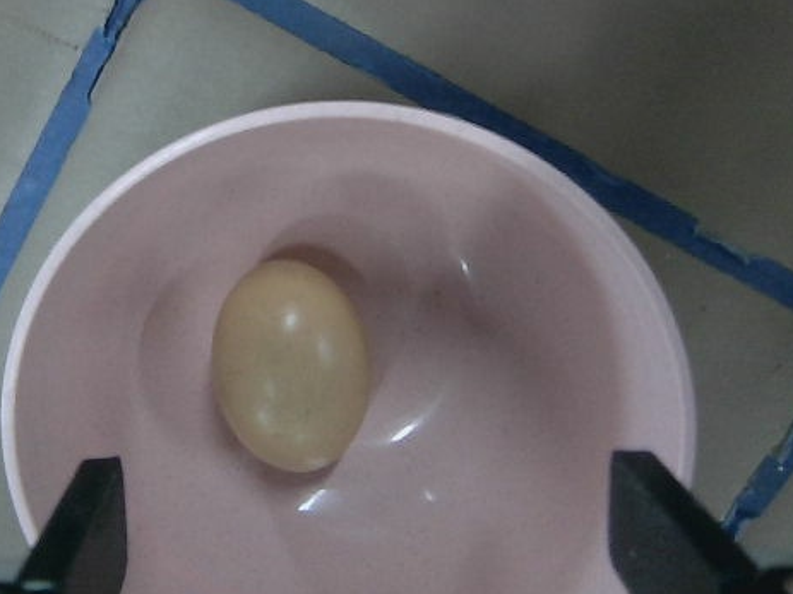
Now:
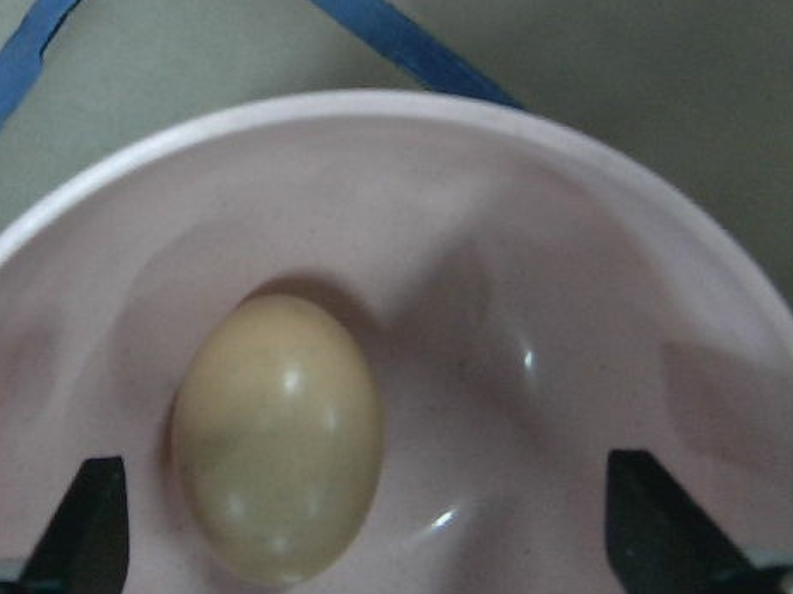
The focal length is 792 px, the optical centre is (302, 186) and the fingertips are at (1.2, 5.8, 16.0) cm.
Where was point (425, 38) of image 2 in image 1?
[376, 45]
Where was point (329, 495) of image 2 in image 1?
[329, 400]
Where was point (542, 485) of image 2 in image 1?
[502, 377]
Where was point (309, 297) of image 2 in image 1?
[303, 257]
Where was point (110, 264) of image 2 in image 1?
[153, 244]
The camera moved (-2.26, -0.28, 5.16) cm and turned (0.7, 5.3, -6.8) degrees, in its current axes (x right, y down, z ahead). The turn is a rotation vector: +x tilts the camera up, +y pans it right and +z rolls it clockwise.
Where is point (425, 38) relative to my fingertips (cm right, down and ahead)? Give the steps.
Match in image 1: (376, 45)
Lens distortion: small
With the camera's turn undone = (376, 45) rotated by (-0.7, -5.3, 6.8) degrees = (318, 61)
Shift in x = 318 - 425 = -107 px
Pixels from centre = 318 - 302 = 16 px
Depth = (focal length · move right - pixels from centre · move ahead) / shift = (792 · (-2.26) - 16 · 5.16) / (-107) = (-1789.92 - 82.56) / (-107) = -1872.48 / (-107) = 17.5 cm
Right of the camera = (x - centre x) · depth / focal length = (425 - 302) · 17.5 / 792 = 2.7 cm
Down from the camera = (y - centre y) · depth / focal length = (38 - 186) · 17.5 / 792 = -3.3 cm
From the fingertips = (right, down, depth) - fingertips = (2.7, -3.3, 17.5) - (1.2, 5.8, 16.0) = (1.5, -9.1, 1.5) cm
Is that point where the fingertips would close? no
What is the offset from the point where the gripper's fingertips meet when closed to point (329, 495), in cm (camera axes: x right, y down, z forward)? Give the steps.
Match in image 1: (329, 400)
Lens distortion: small
With the camera's turn undone = (329, 400) rotated by (-0.7, -5.3, 6.8) degrees = (230, 408)
Shift in x = 230 - 329 = -99 px
Pixels from centre = 230 - 302 = -72 px
Depth = (focal length · move right - pixels from centre · move ahead) / shift = (792 · (-2.26) - (-72) · 5.16) / (-99) = (-1789.92 - (-371.52)) / (-99) = -1418.4 / (-99) = 14.3 cm
Right of the camera = (x - centre x) · depth / focal length = (329 - 302) · 14.3 / 792 = 0.5 cm
Down from the camera = (y - centre y) · depth / focal length = (495 - 186) · 14.3 / 792 = 5.6 cm
From the fingertips = (right, down, depth) - fingertips = (0.5, 5.6, 14.3) - (1.2, 5.8, 16.0) = (-0.7, -0.2, -1.7) cm
Is that point where the fingertips would close? yes
